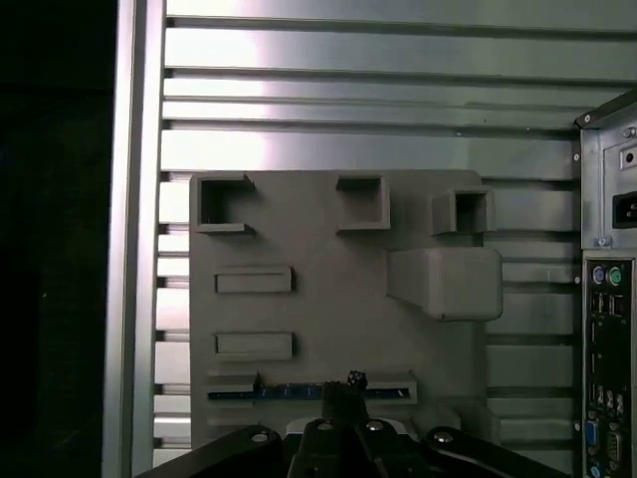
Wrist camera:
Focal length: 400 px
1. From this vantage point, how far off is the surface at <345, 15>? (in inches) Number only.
11.8
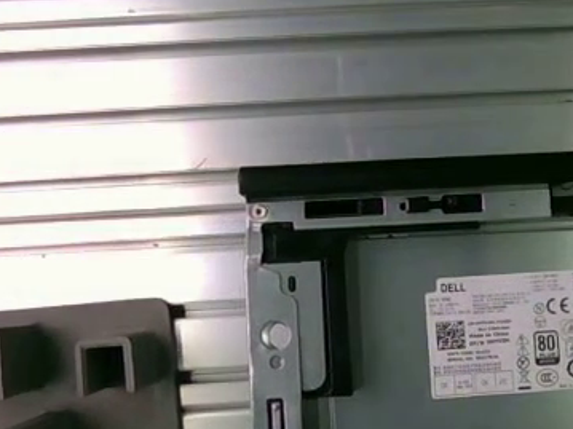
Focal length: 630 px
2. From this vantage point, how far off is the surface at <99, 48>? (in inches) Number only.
16.2
